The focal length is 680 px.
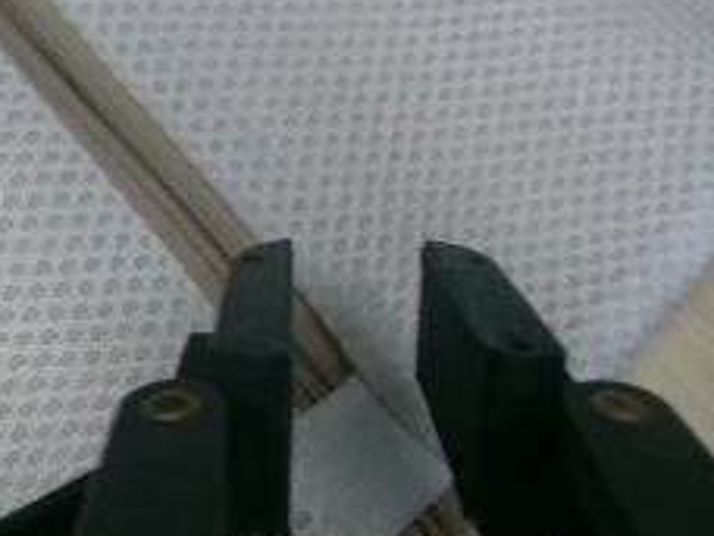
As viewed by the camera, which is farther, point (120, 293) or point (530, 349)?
point (120, 293)

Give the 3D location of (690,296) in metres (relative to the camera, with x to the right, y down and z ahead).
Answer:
(0.065, 0.005, 0.139)

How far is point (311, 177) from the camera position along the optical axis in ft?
0.44

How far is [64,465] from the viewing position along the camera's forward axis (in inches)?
3.76

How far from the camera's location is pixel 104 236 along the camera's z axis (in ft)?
0.41

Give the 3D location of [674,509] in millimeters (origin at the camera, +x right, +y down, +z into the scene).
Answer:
(26, 20, 58)

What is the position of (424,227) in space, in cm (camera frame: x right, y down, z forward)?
(1.2, -0.7, 12.3)

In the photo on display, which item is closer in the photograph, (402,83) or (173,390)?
(173,390)

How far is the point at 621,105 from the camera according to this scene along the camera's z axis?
0.15 m

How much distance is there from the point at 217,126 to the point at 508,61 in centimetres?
6.3

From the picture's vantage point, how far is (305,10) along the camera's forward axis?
5.61 inches

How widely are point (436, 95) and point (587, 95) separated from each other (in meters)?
0.03

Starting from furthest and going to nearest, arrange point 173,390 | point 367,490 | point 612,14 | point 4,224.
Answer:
point 612,14, point 4,224, point 367,490, point 173,390

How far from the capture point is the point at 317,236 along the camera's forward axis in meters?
0.13

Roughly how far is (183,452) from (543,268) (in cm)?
8.2

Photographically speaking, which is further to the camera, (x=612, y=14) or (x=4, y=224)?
(x=612, y=14)

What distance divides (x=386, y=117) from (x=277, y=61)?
0.03 m

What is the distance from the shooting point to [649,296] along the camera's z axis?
0.447ft

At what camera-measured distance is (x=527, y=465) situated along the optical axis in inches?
2.98

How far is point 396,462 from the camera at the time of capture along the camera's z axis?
109 millimetres

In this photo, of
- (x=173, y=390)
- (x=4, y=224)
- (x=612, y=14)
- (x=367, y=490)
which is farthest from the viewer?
(x=612, y=14)

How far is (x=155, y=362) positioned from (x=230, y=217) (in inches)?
1.40

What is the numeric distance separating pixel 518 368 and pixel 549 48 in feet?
0.32
